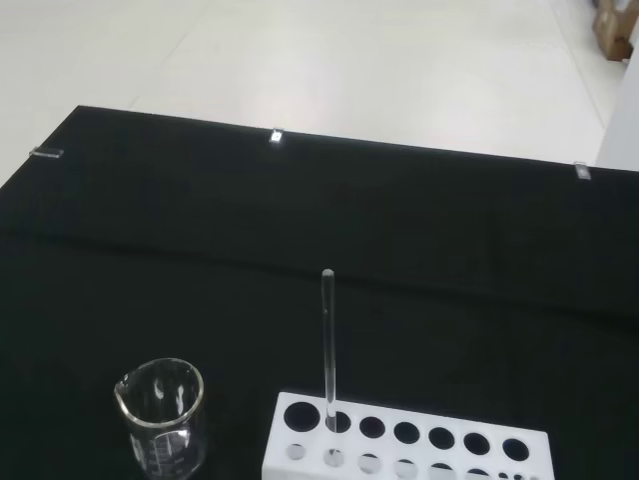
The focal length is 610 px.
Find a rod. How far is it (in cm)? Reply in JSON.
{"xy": [327, 344], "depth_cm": 45.6}
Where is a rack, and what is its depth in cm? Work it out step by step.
Pixel: (405, 449)
Edge pixels: (269, 436), (547, 436)
Span in pixels = 547 − 269 = 278 px
Actual span ≈ 23.1 cm
Depth = focal length × actual span ÷ span in pixels = 610 × 23.1 ÷ 278 = 50.7 cm
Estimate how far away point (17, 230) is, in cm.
78.4
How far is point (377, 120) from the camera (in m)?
2.31
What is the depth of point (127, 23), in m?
2.80
